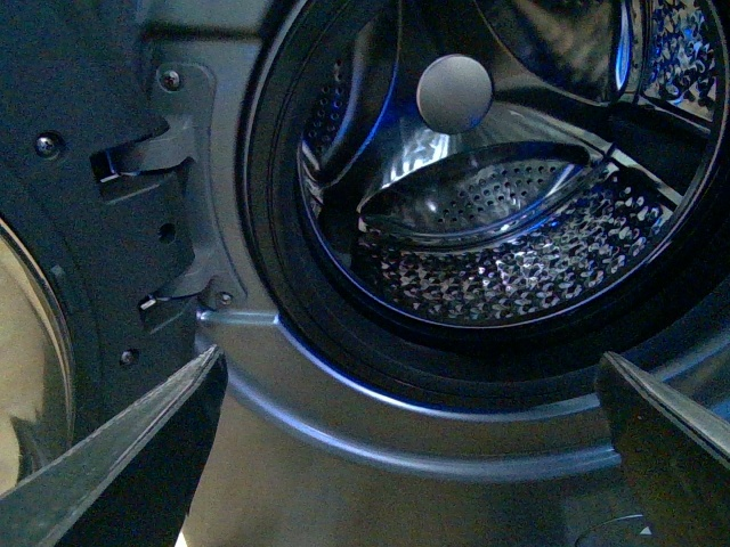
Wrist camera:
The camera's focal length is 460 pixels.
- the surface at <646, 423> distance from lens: 82 millimetres
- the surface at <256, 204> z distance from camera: 294 millimetres
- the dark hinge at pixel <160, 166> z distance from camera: 246 millimetres
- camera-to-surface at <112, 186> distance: 226 millimetres
